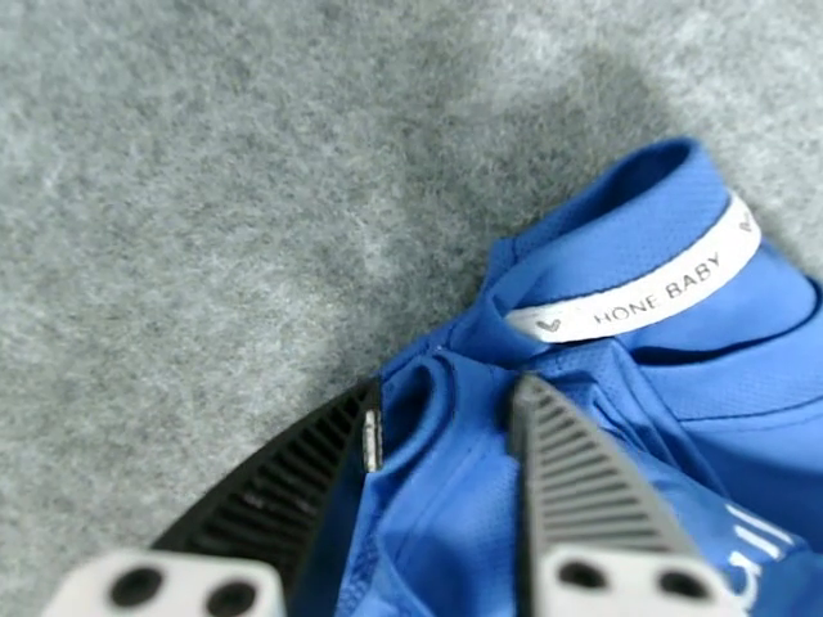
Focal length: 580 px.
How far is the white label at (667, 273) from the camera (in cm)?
11.3
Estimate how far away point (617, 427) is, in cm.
13.1
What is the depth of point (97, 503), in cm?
15.0
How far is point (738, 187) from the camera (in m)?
0.141
